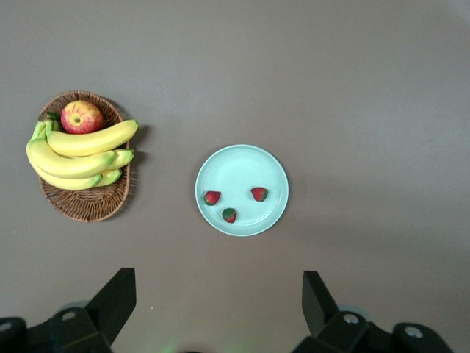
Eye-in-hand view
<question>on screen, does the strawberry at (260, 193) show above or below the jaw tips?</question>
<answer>The strawberry at (260, 193) appears above the jaw tips in the image.</answer>
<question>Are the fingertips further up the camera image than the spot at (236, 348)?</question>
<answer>Yes.</answer>
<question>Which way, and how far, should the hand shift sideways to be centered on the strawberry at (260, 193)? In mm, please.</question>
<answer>Best guess: 58 mm right.</answer>
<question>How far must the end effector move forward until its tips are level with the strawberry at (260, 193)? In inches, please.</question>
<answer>Roughly 17.2 in.</answer>
